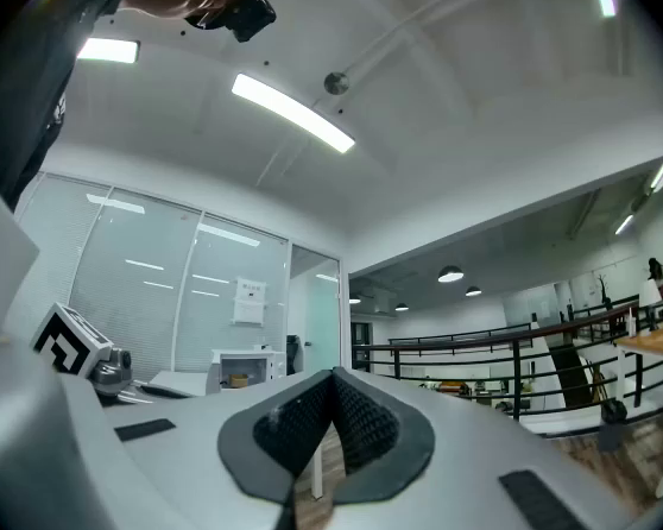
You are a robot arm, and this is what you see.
- What's the range from the camera to the spot at (195, 246)? Tell me briefly.
- Approximately 160 cm.
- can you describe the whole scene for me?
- a dark gripper with textured inner faces sticks out over a pale surface at the bottom of the view. behind it on the left are glass partitions with blinds and a block with a black and white marker pattern, while dark railings run across the right. the ceiling is high and white with long bright lights and a few hanging lamps.
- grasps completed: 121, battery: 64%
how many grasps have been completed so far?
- 121 grasps have been completed.
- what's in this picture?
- it's a wide fisheye view of a bright office-like space, with dark gripper jaws over a pale surface in front and glass partitions and railings behind.
- Give me the range from the camera to the spot at (240, 176). Tell me briefly.
- Estimated at 218 cm.
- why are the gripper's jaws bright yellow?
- they aren't yellow, they're dark grey or black.
- camera to the spot at (245, 222) distance pls
Tell me briefly.
- 203 cm, roughly.
- The point at (238, 382) is less than 200 cm from camera, true? Yes or no?
- Yes
